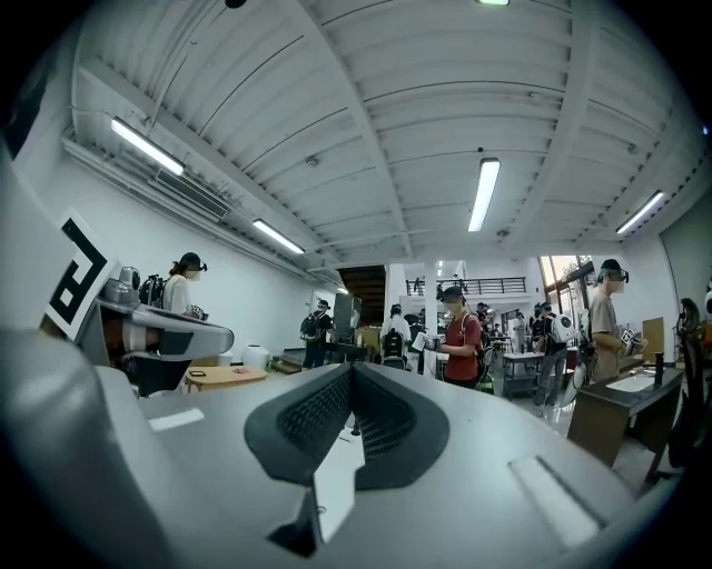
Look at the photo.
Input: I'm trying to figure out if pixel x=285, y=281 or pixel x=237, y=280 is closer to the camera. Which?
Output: pixel x=237, y=280
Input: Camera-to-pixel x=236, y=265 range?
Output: 2.97 m
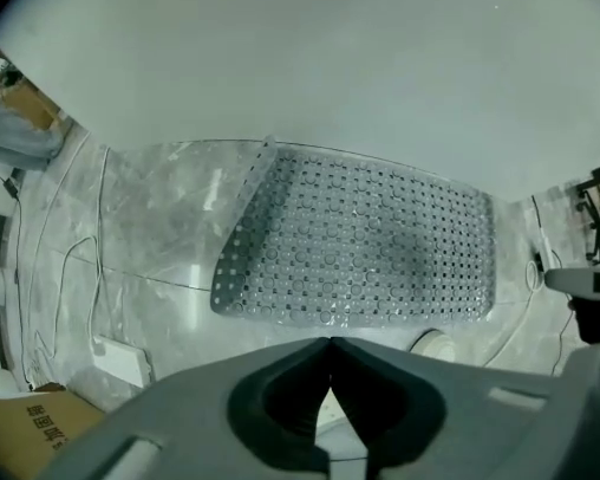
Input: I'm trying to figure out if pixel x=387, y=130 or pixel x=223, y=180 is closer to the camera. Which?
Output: pixel x=387, y=130
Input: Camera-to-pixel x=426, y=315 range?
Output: 0.30 m
